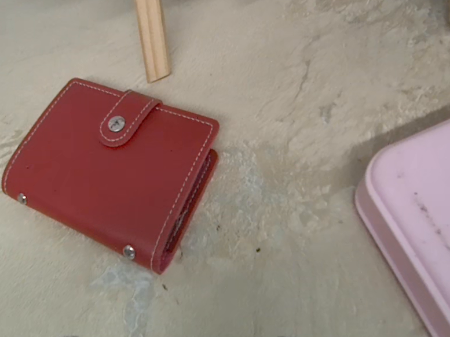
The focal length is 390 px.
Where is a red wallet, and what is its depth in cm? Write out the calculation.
Position in the image: (114, 161)
Endpoints: (79, 231), (147, 96)
Apparent size = √((147 - 79)² + (231 - 96)²) = 151 px
True size ≈ 8.0 cm
Depth = focal length × true size / apparent size = 390 × 8.0 / 151 = 20.7 cm
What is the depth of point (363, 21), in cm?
24.3
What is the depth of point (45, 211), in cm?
21.3
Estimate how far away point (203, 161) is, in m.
0.203
